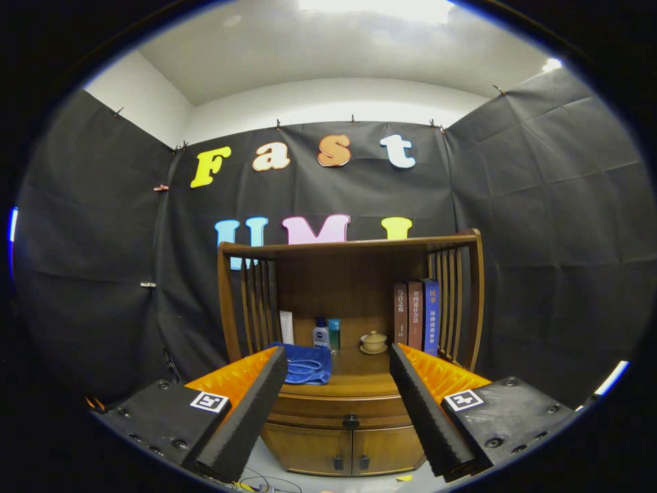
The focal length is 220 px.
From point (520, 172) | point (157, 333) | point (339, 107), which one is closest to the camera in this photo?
point (520, 172)

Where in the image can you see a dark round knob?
(350,420)

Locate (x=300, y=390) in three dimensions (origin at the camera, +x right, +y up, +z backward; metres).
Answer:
(-0.069, -0.376, -0.409)

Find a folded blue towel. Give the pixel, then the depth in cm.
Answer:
(307, 363), 48.3 cm

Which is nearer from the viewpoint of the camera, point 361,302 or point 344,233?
point 361,302

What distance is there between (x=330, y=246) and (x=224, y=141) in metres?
1.359

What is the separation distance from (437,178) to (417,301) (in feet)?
2.995

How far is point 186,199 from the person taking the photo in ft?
3.779

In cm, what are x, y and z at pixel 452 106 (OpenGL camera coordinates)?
(96.3, 131.6, -124.2)

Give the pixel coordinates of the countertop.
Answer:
(369, 374)

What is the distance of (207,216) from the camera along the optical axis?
113.6 centimetres

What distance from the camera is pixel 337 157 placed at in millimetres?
1167

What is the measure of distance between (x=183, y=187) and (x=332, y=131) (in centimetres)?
102.2

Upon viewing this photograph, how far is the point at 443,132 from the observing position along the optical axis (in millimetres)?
1186

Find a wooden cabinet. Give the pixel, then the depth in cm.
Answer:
[348,322], 72.6 cm

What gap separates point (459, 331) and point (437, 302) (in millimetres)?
107

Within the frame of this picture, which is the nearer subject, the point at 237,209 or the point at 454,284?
the point at 454,284

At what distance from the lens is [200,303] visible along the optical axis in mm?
1085

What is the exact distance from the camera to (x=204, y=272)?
108.5cm

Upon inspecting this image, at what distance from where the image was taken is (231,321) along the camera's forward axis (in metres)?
0.430

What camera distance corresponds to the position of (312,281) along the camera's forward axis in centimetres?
76.2
